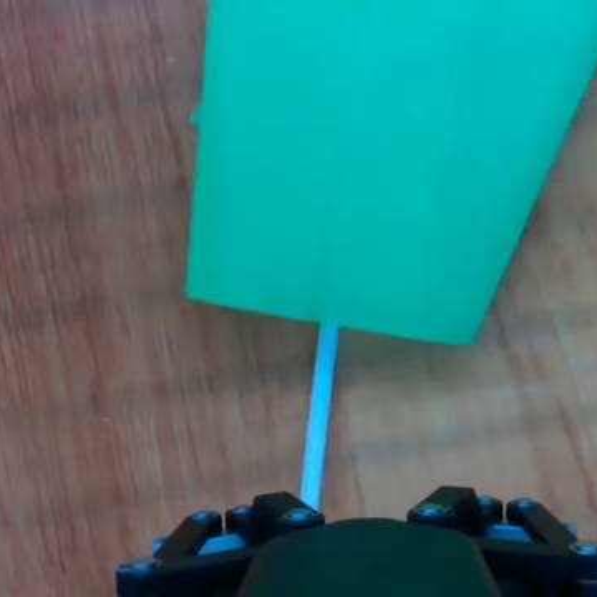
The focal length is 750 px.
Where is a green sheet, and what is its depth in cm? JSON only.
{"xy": [388, 106], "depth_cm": 27.7}
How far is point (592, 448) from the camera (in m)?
0.31
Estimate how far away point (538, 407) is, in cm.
30.9
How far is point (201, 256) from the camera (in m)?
0.28
